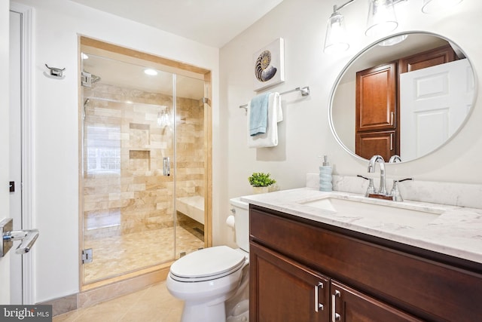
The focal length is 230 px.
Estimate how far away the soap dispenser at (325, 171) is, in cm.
132.9
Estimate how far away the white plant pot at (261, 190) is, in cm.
166.1
